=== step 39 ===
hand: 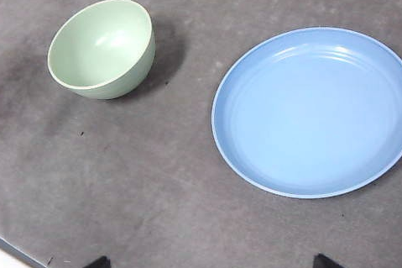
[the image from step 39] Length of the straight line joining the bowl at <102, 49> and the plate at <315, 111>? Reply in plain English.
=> Around 29.6 cm.
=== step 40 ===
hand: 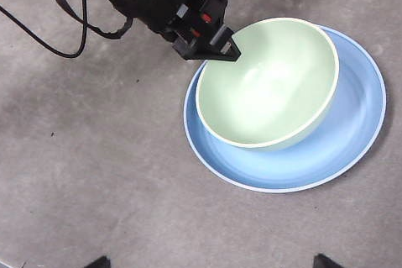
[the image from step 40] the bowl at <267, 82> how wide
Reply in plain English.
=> About 13.7 cm.
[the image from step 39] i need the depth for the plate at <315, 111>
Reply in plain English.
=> 39.9 cm from the camera.
